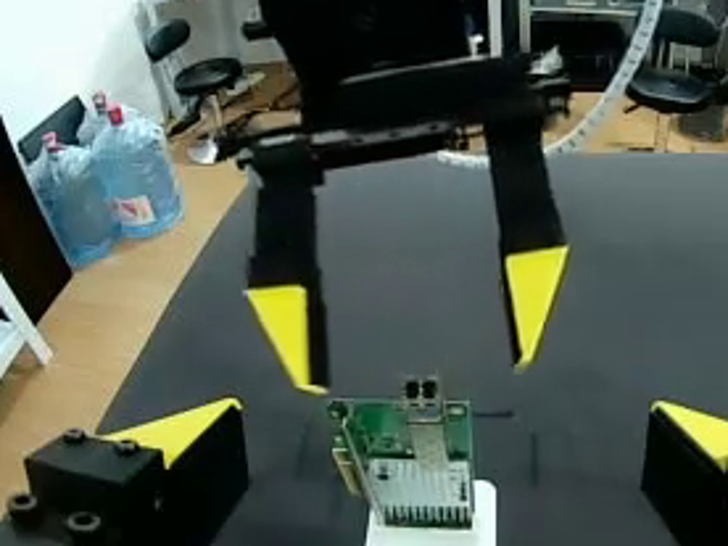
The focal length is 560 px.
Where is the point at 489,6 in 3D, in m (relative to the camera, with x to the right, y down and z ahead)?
(0.500, -1.099, 2.062)

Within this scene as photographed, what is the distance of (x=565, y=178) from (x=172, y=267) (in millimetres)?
1565

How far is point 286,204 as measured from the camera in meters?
0.21

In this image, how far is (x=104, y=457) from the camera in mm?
74

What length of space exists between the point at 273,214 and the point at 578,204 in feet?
1.42

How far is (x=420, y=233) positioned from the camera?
0.55 metres

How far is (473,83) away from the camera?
190 millimetres

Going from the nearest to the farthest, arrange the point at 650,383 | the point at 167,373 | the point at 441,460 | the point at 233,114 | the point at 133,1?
the point at 441,460, the point at 650,383, the point at 167,373, the point at 133,1, the point at 233,114

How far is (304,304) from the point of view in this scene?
7.73 inches

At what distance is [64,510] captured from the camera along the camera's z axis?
0.07 m

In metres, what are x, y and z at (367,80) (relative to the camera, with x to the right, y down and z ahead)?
(0.000, -0.070, 0.194)

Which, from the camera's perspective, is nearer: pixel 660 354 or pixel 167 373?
pixel 660 354

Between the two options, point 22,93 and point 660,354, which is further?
point 22,93

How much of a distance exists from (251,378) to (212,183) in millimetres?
1949

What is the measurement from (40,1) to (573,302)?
235.0cm

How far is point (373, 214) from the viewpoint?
1.938 feet

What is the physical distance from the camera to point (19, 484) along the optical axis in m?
1.22

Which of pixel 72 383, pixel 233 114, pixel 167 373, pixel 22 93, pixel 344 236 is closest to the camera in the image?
pixel 167 373

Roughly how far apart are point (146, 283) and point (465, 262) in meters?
1.55

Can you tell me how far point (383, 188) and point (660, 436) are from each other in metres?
0.55

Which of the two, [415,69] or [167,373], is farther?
[167,373]

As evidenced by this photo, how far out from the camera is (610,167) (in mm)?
587

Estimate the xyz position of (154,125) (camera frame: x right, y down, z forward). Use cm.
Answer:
(-80.1, -52.8, 193.1)
